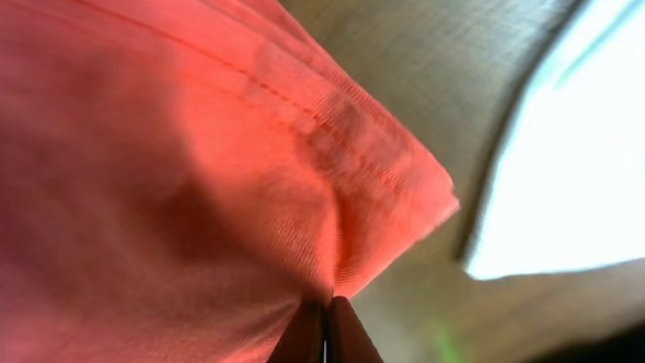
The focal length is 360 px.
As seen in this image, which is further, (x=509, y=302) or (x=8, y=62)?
(x=509, y=302)

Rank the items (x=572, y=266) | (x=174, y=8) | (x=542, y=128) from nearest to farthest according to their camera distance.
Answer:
1. (x=174, y=8)
2. (x=542, y=128)
3. (x=572, y=266)

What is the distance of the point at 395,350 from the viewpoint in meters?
0.179

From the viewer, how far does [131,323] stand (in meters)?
0.131

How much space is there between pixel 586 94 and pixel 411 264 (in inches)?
3.17

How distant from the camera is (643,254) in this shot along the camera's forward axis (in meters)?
0.137

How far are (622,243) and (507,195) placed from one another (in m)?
0.055

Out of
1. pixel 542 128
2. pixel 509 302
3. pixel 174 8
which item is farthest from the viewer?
pixel 509 302

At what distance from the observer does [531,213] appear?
0.118 meters

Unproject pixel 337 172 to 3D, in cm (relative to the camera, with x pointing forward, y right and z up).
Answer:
(10.6, 0.5, 0.3)

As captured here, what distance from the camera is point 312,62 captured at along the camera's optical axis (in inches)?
3.49

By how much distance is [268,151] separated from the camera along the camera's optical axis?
0.334 feet

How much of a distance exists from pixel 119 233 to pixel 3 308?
54mm

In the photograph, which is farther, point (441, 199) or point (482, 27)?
point (441, 199)

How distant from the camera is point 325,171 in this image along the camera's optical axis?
0.106m

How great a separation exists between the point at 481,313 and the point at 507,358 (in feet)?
0.174

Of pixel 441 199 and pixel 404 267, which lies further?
pixel 404 267

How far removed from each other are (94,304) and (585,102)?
16.9cm

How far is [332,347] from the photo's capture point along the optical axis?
7.0 cm

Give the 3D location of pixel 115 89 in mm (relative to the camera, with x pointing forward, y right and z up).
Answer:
(89, -52, 23)

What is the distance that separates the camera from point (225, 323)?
0.130m

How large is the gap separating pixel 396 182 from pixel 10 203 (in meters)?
0.115

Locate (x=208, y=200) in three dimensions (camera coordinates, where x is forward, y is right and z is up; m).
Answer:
(0.107, -0.034, -0.006)
